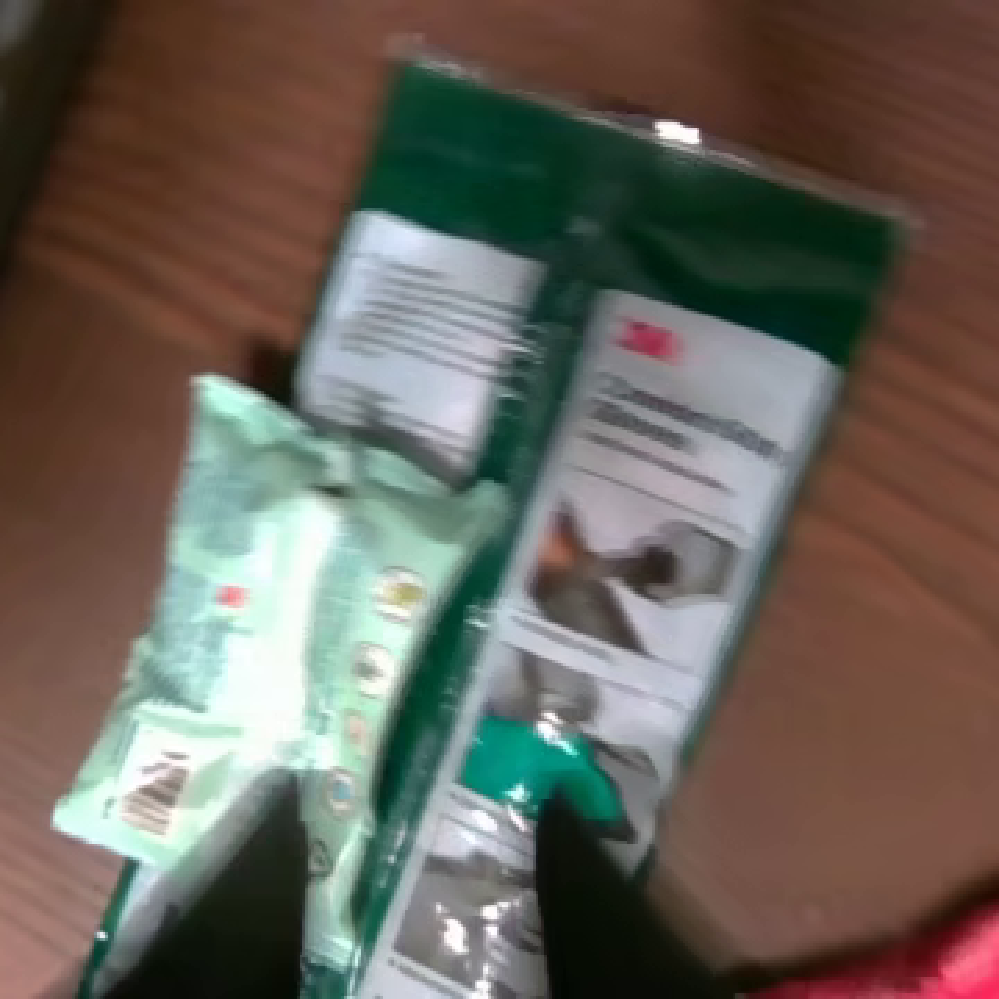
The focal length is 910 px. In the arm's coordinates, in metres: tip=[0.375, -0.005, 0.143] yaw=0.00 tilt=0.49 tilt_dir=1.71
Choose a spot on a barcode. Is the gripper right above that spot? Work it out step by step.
Barcode: at (148, 803)
Where the gripper would land: (448, 645)
Gap right in the picture ≈ -0.075 m
Gap up in the picture ≈ -0.039 m
Picture right, in the arm's axes = (cos(yaw), sin(yaw)) = (cos(0.00), sin(0.00)) = (1.000, 0.000)
Picture up, in the arm's axes = (-sin(yaw), cos(yaw)) = (0.000, 1.000)
Move = gap right × picture right + gap up × picture up = -0.075 × (1.000, 0.000) + (-0.039) × (0.000, 1.000) = (-0.075, -0.039) m
Goal = tip + move = (0.375, -0.005) + (-0.075, -0.039) = (0.300, -0.044) m
Length of the move = √((-0.075)² + (-0.039)²) = 0.085 m
Lined up (within 0.02 m)? 0.085 ≥ 0.02, so no
